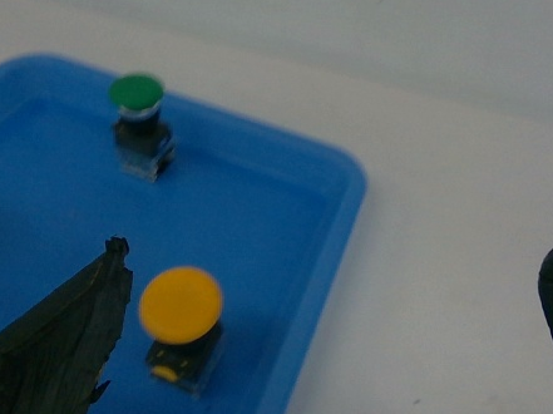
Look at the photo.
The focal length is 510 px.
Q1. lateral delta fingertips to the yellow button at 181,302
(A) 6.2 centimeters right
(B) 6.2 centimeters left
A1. B

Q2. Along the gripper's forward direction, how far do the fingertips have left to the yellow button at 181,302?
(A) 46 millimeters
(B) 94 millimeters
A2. B

